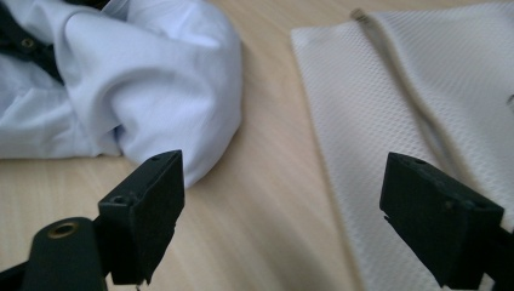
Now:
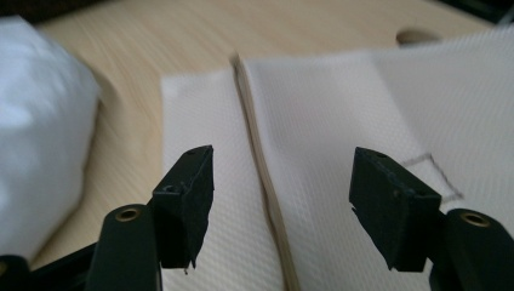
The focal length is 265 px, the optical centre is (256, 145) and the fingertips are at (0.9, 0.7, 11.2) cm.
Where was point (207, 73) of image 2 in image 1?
[332, 27]
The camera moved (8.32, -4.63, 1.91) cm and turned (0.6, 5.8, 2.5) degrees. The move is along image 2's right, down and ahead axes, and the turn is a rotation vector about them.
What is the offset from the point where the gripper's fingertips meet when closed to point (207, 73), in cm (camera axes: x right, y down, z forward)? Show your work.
Match in image 1: (332, 27)
Lens distortion: small
Corrected for the turn = (332, 27) rotated by (-0.6, -5.8, -2.5) degrees = (298, 30)
Parallax in x = 298 - 207 = 91 px
Pixels from centre = 298 - 256 = 42 px
Depth = (focal length * move right - pixels from centre * move ahead) / parallax = (265 * 8.32 - 42 * 1.91) / 91 = (2204.8 - 80.22) / 91 = 2124.58 / 91 = 23.3 cm
Right of the camera = (x - centre x) * depth / focal length = (207 - 256) * 23.3 / 265 = -4.3 cm
Down from the camera = (y - centre y) * depth / focal length = (73 - 145) * 23.3 / 265 = -6.3 cm
Offset = (right, down, depth) - fingertips = (-4.3, -6.3, 23.3) - (0.9, 0.7, 11.2) = (-5.2, -7.0, 12.1) cm
Is that point where the fingertips would close? no
